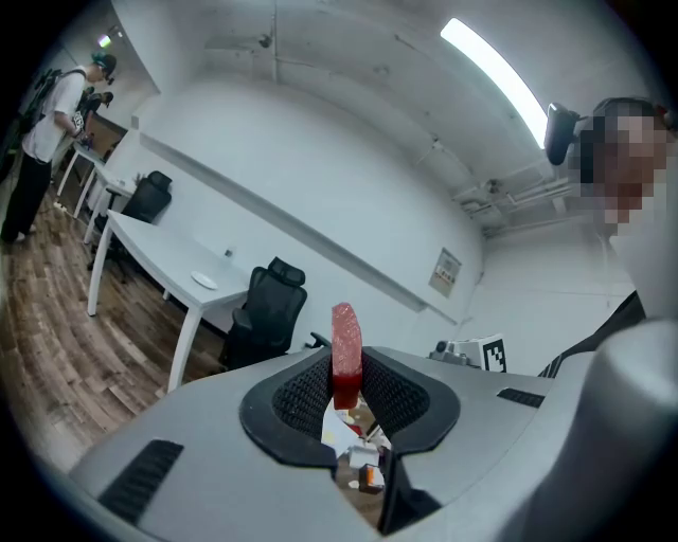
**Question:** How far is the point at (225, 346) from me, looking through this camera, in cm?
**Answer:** 70.9 centimetres

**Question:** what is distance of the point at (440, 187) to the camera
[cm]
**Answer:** 177.9 centimetres

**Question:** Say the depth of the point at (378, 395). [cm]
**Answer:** 8.1 centimetres

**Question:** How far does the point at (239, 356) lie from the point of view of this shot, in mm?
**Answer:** 809 millimetres

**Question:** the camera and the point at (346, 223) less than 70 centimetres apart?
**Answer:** nope

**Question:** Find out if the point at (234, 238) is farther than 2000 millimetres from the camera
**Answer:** nope

